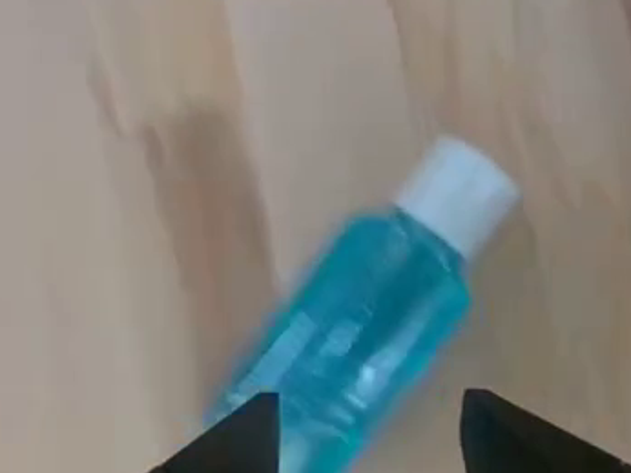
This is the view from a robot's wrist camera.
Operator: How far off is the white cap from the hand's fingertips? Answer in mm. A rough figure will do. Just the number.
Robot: 59
